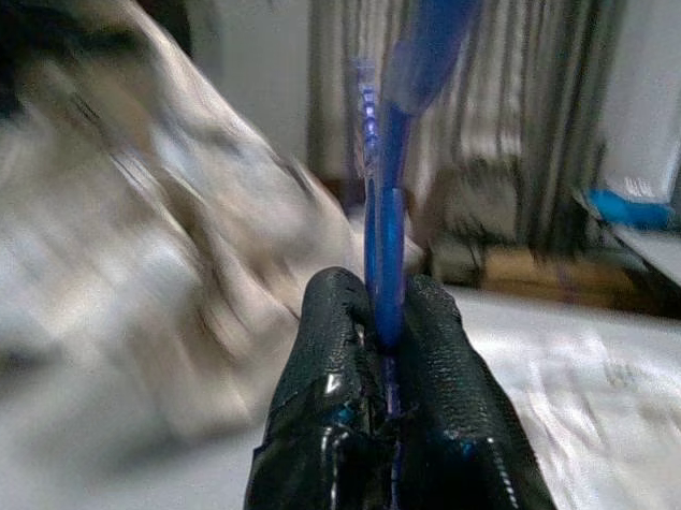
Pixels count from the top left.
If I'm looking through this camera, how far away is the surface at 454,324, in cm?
approx. 7.4 cm
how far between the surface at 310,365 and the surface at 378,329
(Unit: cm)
approx. 1.8 cm
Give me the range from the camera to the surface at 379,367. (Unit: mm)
approx. 74 mm
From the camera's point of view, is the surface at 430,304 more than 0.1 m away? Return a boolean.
false
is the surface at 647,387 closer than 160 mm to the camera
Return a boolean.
false
